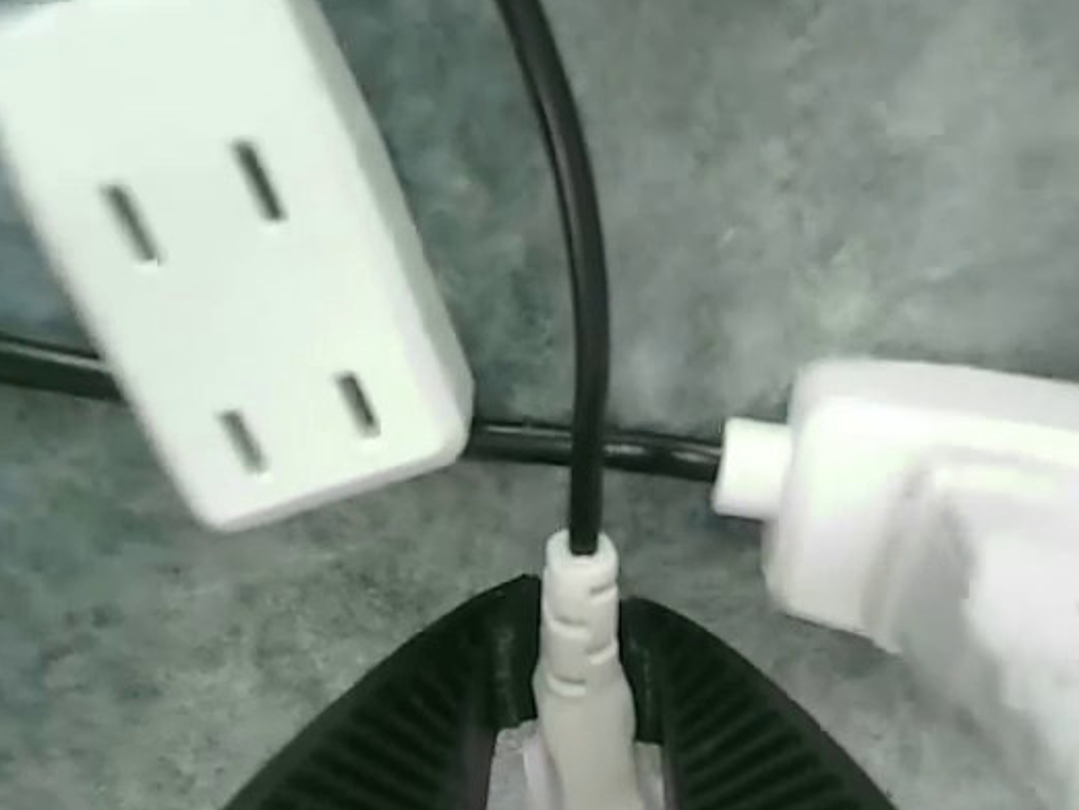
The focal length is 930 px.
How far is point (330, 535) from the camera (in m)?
0.13
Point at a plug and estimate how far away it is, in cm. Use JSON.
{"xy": [191, 146], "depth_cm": 8.1}
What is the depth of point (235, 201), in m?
0.08
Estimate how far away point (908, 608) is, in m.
0.10
